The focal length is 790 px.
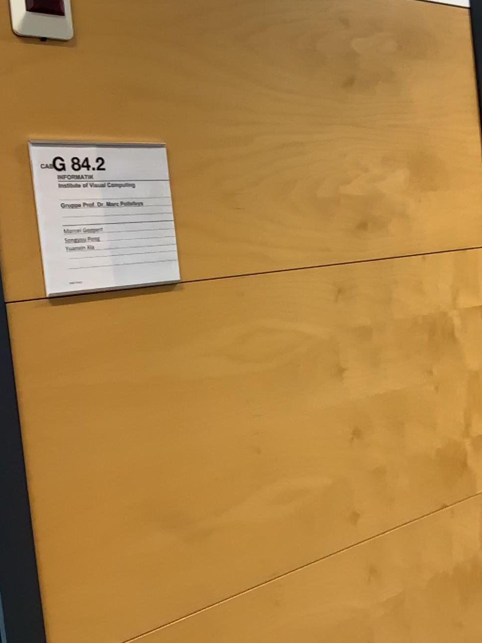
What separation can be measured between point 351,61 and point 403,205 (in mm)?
290

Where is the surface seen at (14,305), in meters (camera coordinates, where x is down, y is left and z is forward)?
(-0.02, 0.30, 1.07)

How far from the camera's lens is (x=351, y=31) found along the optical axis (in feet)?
4.72

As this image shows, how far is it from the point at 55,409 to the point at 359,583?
26.4 inches

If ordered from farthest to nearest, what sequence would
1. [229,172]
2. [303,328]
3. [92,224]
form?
[303,328]
[229,172]
[92,224]

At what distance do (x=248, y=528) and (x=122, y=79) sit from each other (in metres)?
0.73

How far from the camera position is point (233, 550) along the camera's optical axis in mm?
1276

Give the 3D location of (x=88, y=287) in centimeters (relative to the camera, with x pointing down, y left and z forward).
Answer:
(-5, 21, 112)

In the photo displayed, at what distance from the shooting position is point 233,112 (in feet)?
4.20

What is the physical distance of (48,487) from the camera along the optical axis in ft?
3.58

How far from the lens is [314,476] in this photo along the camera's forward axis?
137 centimetres

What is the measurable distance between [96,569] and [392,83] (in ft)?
3.34

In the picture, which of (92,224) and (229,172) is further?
(229,172)

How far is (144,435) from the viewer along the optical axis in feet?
3.87

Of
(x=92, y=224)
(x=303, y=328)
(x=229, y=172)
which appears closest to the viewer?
(x=92, y=224)

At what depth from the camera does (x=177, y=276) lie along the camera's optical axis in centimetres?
121

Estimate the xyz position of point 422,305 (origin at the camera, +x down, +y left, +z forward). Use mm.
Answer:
(-31, -357, 1542)

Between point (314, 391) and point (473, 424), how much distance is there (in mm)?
450

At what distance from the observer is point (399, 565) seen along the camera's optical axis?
1.49 meters

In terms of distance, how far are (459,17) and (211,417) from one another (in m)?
1.02

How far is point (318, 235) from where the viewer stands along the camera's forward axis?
4.54ft

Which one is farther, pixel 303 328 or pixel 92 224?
pixel 303 328
